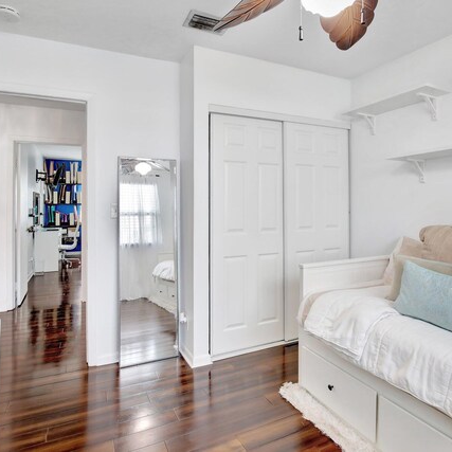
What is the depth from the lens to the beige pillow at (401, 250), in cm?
240.0
